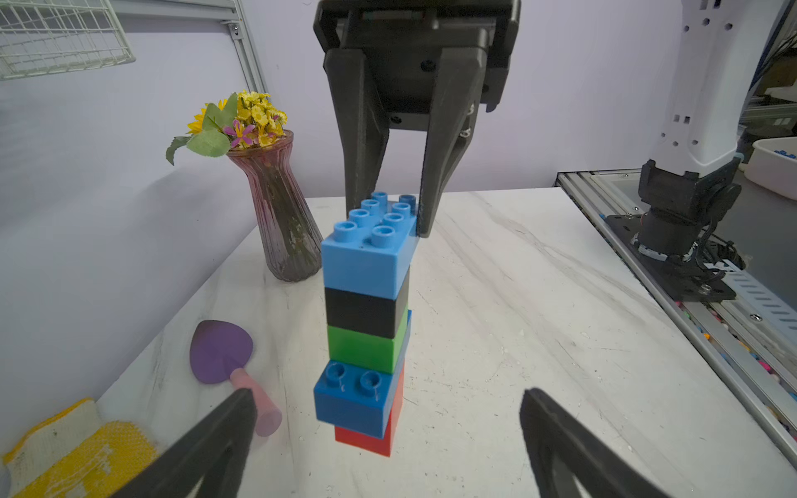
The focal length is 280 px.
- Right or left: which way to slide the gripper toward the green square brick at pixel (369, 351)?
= left
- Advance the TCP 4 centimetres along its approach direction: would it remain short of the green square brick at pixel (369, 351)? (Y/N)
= N.
